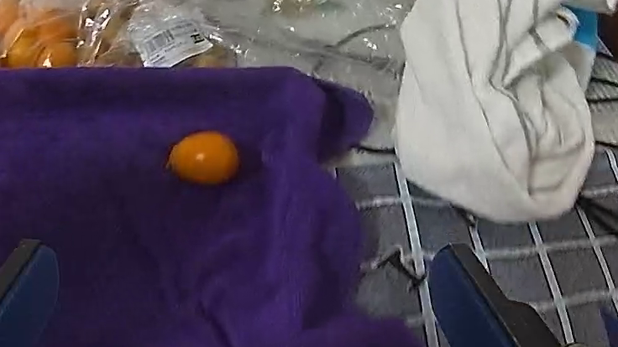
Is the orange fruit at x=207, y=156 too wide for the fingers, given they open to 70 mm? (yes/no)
No.
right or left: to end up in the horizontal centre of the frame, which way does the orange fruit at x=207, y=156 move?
right
